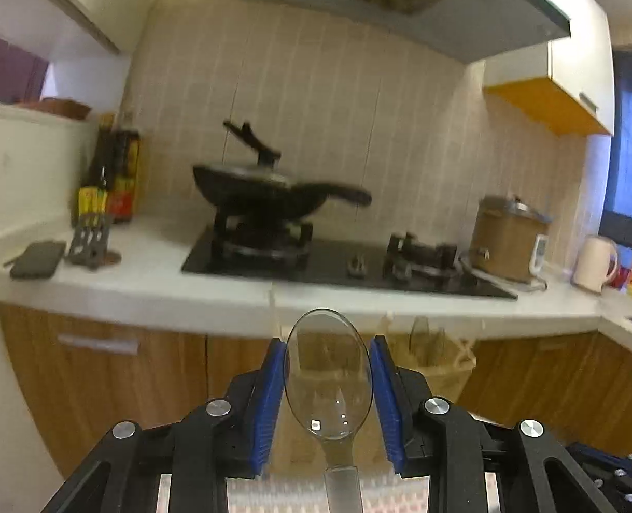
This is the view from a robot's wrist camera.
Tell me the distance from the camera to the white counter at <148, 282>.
41 centimetres.
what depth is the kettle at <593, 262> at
95 centimetres.
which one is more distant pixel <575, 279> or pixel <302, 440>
Pixel <575, 279>.
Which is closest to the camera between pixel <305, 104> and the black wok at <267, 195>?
The black wok at <267, 195>.
